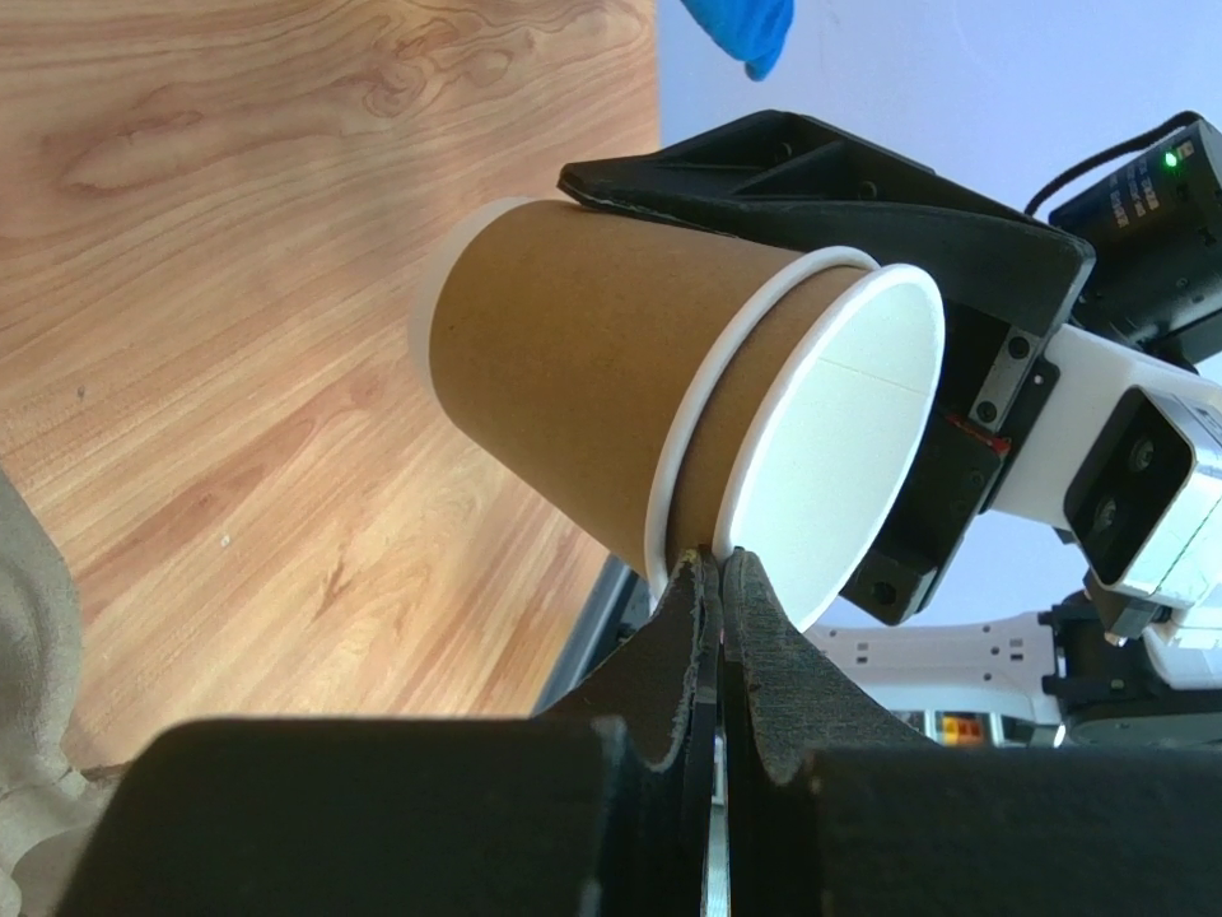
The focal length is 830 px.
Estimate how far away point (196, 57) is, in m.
0.220
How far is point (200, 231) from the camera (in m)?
0.227
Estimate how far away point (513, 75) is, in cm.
41.0
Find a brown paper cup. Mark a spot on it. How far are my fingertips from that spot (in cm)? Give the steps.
Where the fingertips would meet: pixel (722, 572), depth ≈ 14.9 cm
Brown paper cup: pixel (684, 371), depth ≈ 14.7 cm
Ahead = object depth − fingertip depth = 14.7 − 14.9 = -0.2 cm
Right of the fingertips ≈ -0.7 cm
Down from the fingertips ≈ -3.6 cm
Distance = √(ahead² + right² + down²) = √((-0.2)² + (-0.7)² + (-3.6)²) = 3.7 cm
